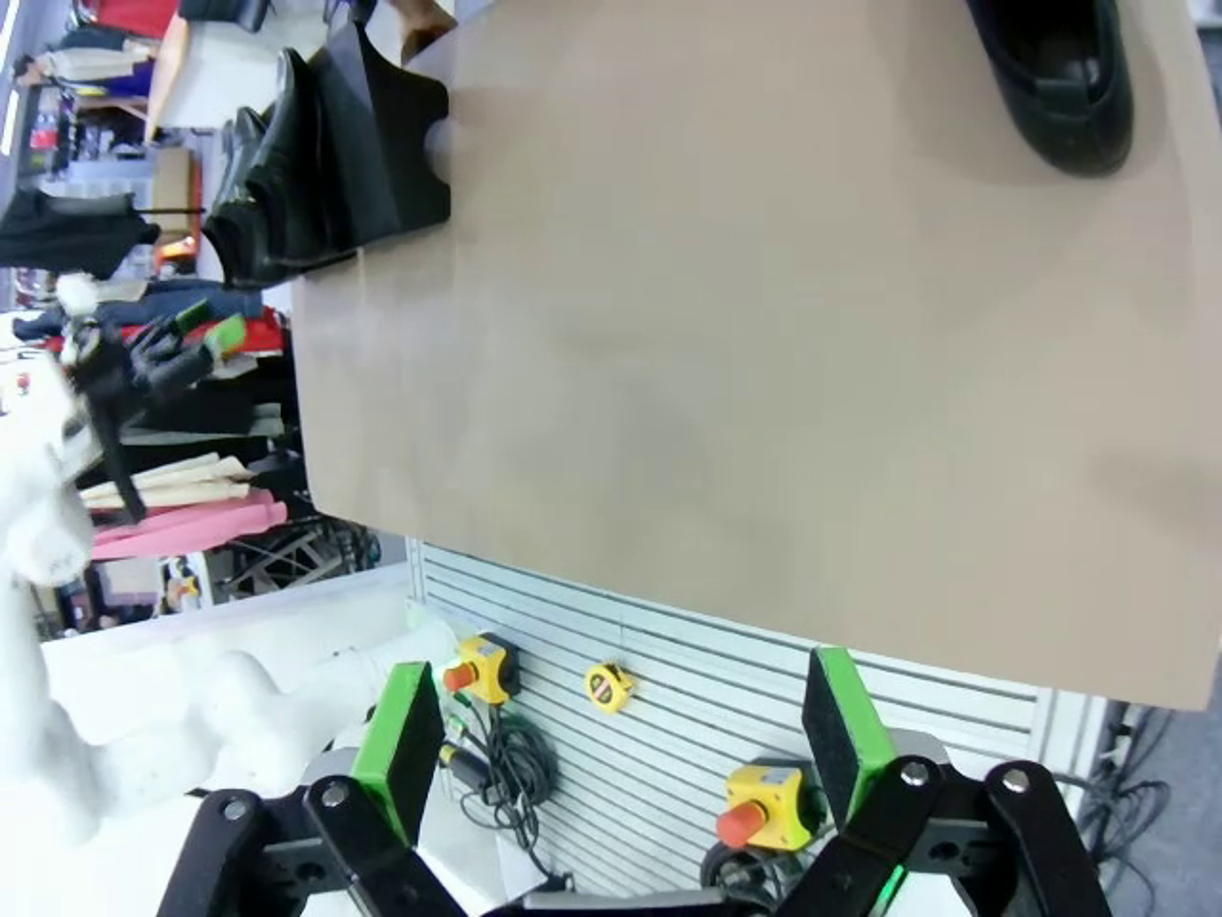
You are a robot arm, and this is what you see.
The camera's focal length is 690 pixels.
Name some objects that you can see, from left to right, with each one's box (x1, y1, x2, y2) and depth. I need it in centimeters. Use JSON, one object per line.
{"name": "pink cloth", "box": [94, 489, 288, 562], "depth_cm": 174.5}
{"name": "black shoe", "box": [212, 107, 267, 210], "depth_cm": 75.8}
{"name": "black shoe", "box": [246, 48, 330, 266], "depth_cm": 65.7}
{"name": "black cable", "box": [460, 707, 569, 885], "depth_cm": 98.1}
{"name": "yellow tape measure", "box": [584, 663, 634, 714], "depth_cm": 82.0}
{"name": "black cable", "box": [699, 842, 802, 913], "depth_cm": 66.9}
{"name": "black shoe", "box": [966, 0, 1134, 176], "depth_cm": 20.8}

